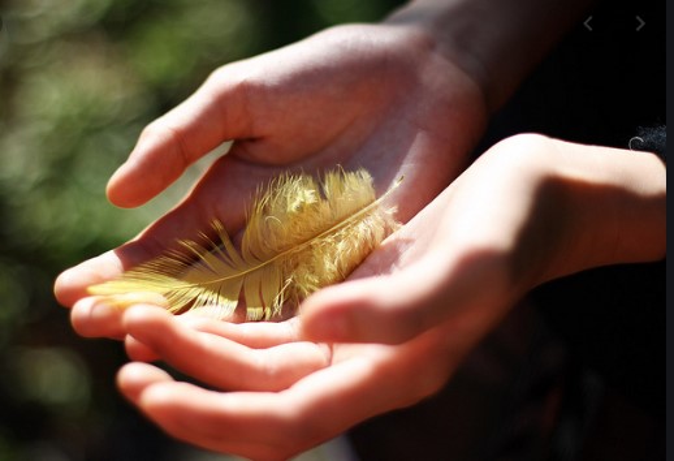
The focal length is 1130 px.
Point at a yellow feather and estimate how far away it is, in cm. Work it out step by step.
Position in the image: (268, 250)
Endpoints: (115, 305), (398, 182)
Size in the image = sqrt((398 - 115)^2 + (305 - 182)^2) = 309 px
Physical size: about 10.5 cm
Distance = focal length * physical size / size in the image = 1130 * 10.5 / 309 = 38.4 cm
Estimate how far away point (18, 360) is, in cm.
51.5
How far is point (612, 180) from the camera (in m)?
0.335
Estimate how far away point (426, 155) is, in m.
0.404
